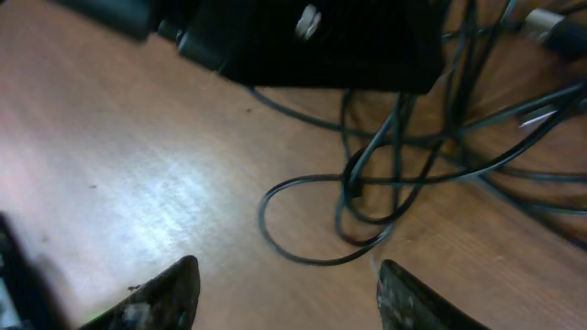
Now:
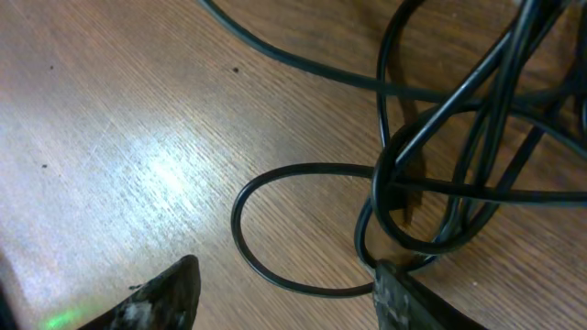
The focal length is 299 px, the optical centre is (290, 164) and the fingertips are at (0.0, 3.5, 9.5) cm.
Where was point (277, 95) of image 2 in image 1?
[279, 128]
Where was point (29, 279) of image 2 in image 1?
[79, 280]
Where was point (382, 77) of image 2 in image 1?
[344, 125]
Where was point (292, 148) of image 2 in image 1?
[290, 165]
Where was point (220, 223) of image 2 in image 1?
[241, 219]
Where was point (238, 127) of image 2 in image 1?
[252, 151]
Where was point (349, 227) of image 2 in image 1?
[329, 213]
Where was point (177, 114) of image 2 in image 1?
[205, 143]
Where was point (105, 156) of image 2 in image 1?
[147, 176]
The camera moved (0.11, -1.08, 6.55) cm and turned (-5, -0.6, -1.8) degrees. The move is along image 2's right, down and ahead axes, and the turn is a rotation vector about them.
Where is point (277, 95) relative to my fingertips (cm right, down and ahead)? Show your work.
Match in image 1: (279, 128)
Lens distortion: small
With the camera's turn undone = (279, 128) rotated by (5, 0.6, 1.8) degrees = (284, 101)
Disparity in x = 284 - 277 = 7 px, too small to triangulate
Depth by eye ≈ 14.5 cm
Right of the camera = (x - centre x) * depth / focal length = (277 - 290) * 14.5 / 299 = -0.6 cm
Down from the camera = (y - centre y) * depth / focal length = (95 - 164) * 14.5 / 299 = -3.3 cm
Offset = (right, down, depth) - fingertips = (-0.6, -3.3, 14.5) - (0.0, 3.5, 9.5) = (-0.6, -6.8, 5.0) cm
Between the fingers? no
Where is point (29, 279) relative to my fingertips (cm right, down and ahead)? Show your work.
Match in image 1: (79, 280)
Lens distortion: small
With the camera's turn undone = (79, 280) rotated by (5, 0.6, 1.8) degrees = (86, 244)
Disparity in x = 86 - 29 = 57 px
Pixels from centre = 86 - 290 = -204 px
Depth = (focal length * move right - pixels from centre * move ahead) / disparity = (299 * 0.11 - (-204) * 6.55) / 57 = (32.89 - (-1336.2)) / 57 = 1369.09 / 57 = 24.0 cm
Right of the camera ≈ -21.2 cm
Down from the camera ≈ 9.4 cm
Offset = (right, down, depth) - fingertips = (-21.2, 9.4, 24.0) - (0.0, 3.5, 9.5) = (-21.2, 5.9, 14.5) cm
Between the fingers? no
